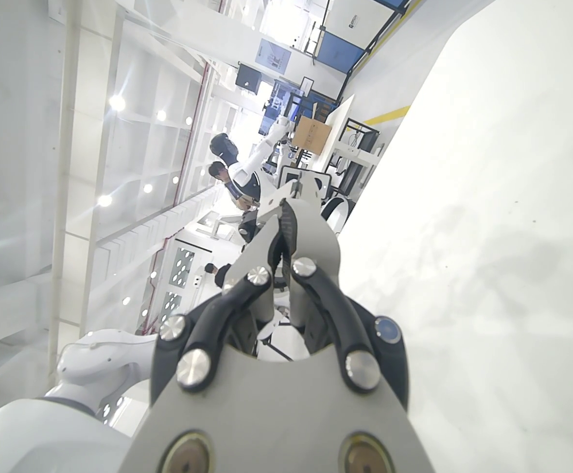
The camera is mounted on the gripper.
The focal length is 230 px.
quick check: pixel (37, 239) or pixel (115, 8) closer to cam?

Pixel (115, 8)

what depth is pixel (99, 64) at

Roughly 2.63 meters

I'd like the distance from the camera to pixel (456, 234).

Roughly 0.27 meters

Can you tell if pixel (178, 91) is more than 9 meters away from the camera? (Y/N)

N

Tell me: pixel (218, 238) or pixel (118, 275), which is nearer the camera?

Pixel (118, 275)

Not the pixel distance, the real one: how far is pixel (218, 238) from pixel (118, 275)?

Roughly 2.26 meters

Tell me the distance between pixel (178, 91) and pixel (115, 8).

Roughly 1.92 meters

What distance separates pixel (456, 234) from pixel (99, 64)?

Roughly 4.18 meters

